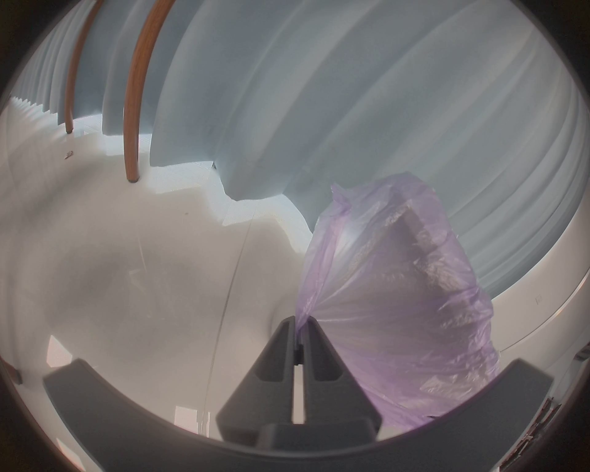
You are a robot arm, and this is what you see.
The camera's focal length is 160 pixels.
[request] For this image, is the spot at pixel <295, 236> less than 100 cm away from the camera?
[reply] yes
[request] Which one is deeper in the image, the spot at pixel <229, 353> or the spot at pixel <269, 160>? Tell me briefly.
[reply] That's the spot at pixel <269, 160>.
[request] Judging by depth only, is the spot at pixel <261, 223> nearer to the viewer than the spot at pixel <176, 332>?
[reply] no
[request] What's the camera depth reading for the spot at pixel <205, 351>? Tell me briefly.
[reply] I'd estimate 17.4 cm.
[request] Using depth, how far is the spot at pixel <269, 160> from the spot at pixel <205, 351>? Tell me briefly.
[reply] 33.5 cm or so.
